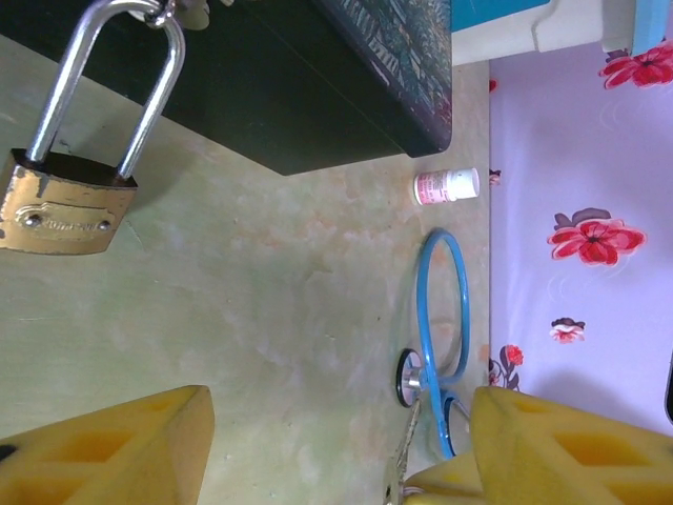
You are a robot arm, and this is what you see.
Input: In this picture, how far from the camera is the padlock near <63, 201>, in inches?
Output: 4.1 inches.
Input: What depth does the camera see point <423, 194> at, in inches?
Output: 14.4 inches.
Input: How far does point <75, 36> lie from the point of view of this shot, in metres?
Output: 0.086 metres.
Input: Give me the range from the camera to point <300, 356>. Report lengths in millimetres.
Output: 220 millimetres.
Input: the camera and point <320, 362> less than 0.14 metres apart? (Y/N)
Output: N.
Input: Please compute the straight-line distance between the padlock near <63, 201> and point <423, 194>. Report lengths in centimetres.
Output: 30.3 centimetres.
